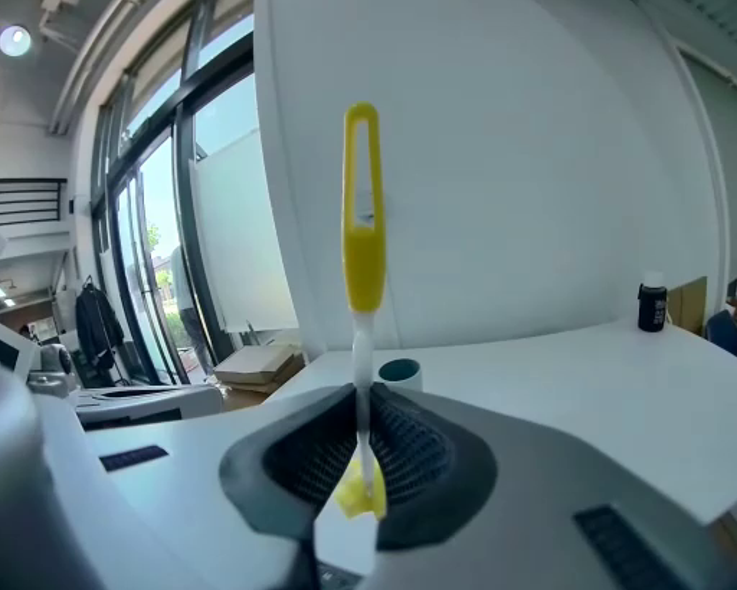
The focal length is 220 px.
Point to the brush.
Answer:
(362, 242)

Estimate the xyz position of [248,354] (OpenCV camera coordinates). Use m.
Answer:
(-0.453, 0.231, 0.758)

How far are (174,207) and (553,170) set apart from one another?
2.066 meters

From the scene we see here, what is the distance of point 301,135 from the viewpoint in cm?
64.5

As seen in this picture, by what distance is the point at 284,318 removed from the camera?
118.9 cm

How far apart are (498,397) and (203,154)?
1959 millimetres

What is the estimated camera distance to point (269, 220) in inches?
41.91

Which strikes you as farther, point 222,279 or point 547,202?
point 222,279

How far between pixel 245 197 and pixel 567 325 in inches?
62.98

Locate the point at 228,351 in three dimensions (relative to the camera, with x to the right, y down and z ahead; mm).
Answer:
(-1001, 421, 1395)

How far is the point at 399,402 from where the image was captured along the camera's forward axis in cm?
9.1

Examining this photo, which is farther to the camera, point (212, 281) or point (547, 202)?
point (212, 281)

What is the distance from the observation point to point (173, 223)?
124.5 centimetres

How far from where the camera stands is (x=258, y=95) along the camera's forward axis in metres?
0.618

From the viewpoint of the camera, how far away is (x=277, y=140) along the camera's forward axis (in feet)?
2.146

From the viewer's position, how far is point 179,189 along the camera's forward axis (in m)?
1.094

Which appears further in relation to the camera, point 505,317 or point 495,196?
point 505,317

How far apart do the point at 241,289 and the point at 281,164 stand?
2.852 feet
